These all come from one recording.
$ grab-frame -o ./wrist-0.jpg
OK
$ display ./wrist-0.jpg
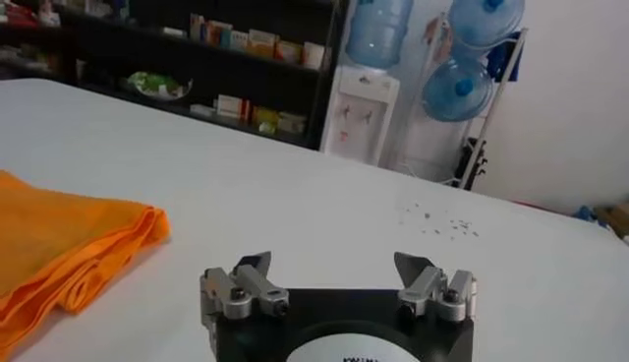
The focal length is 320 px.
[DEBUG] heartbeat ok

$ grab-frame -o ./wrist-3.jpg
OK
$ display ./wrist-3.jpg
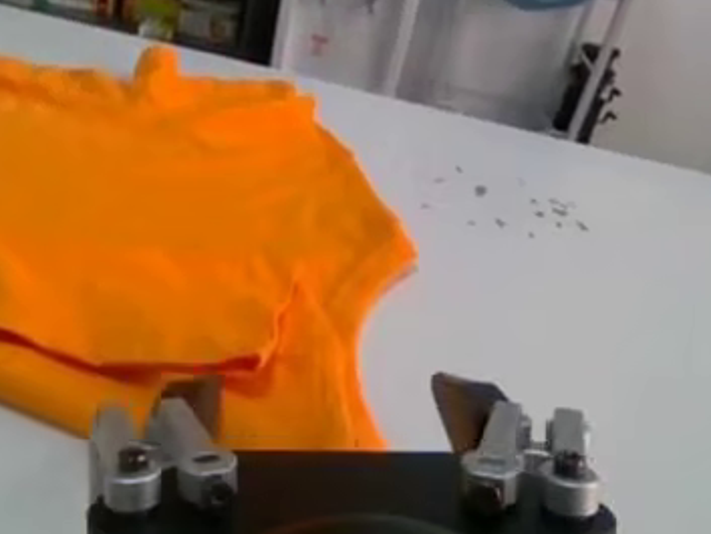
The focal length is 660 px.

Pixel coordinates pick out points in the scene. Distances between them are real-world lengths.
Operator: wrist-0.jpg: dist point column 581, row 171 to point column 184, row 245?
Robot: Approximately 7.1 ft.
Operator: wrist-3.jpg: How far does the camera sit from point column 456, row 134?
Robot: Somewhere near 1.8 ft.
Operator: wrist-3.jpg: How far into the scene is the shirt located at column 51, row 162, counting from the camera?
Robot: Roughly 1.2 ft.
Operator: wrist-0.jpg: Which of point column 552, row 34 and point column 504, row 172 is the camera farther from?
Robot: That's point column 504, row 172.
